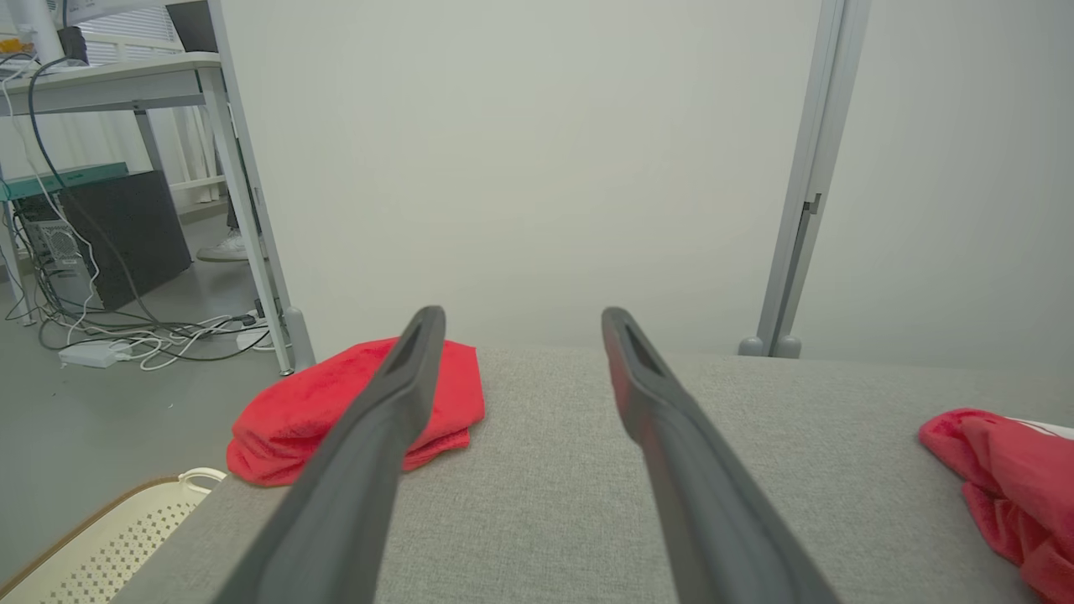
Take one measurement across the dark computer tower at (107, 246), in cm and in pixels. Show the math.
Physical size ≈ 44.9 cm
Edge pixels: (88, 184), (125, 302)
Size in pixels = √((125 - 88)² + (302 - 184)²) = 124 px
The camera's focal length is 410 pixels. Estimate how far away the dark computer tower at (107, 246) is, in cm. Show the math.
Distance = focal length × physical size / size in pixels = 410 × 44.9 / 124 = 148.5 cm
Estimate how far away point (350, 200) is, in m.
0.785
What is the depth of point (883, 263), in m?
0.674
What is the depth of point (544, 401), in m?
0.403
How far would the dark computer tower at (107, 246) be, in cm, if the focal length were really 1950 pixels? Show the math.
Distance = focal length × physical size / size in pixels = 1950 × 44.9 / 124 = 706.1 cm
